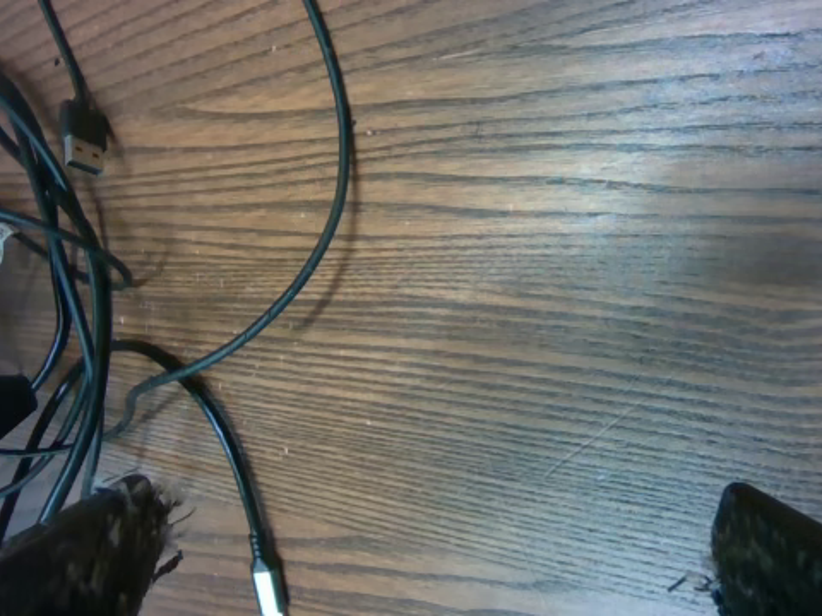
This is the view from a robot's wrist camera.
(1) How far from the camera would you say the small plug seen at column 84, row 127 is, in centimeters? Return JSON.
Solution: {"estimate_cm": 21.5}
